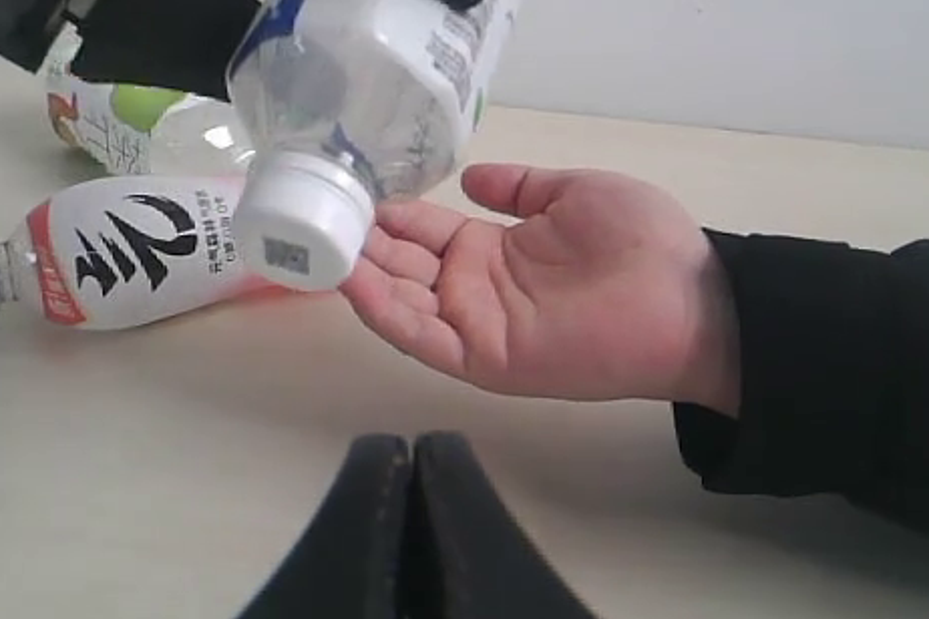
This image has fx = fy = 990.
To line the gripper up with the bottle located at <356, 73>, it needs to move 0.4 inches left.
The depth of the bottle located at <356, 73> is 8.6 inches.
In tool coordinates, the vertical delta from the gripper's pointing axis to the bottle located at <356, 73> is 1.2 inches up.
